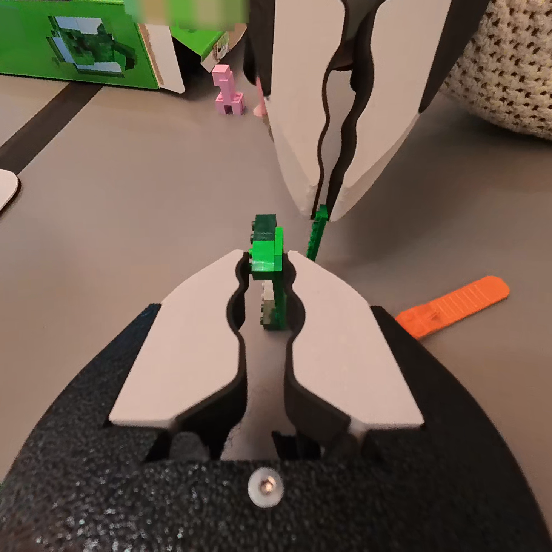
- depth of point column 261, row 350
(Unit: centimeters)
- 17.7 centimeters
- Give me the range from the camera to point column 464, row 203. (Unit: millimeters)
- 227 millimeters
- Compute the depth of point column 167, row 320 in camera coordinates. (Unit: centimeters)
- 8.7 centimeters
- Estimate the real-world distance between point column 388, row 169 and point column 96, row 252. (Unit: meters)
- 0.236 meters
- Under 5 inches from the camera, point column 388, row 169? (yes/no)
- no
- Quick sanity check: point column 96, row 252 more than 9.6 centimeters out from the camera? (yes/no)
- yes
